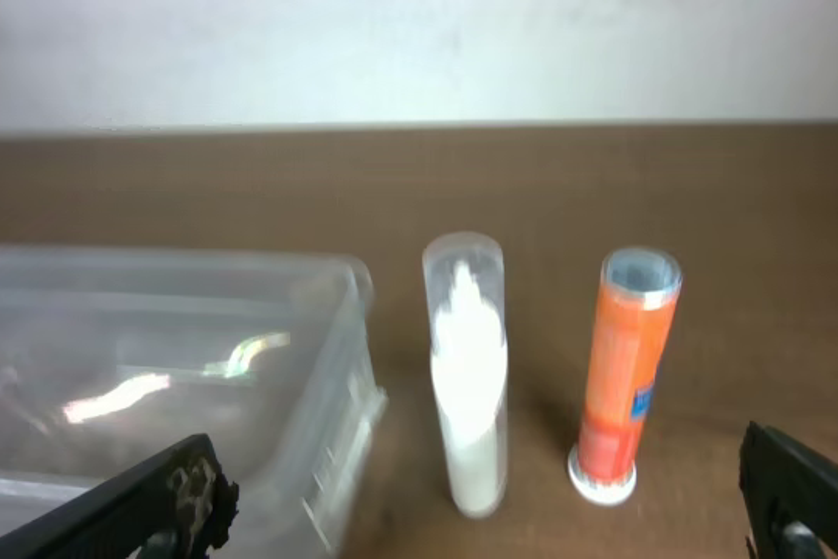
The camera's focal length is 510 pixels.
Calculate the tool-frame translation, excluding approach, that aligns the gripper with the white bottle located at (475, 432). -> 0.2 in to the right; 2.9 in down
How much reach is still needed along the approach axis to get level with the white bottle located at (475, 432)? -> 3.6 in
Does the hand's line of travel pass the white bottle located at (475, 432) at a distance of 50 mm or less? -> no
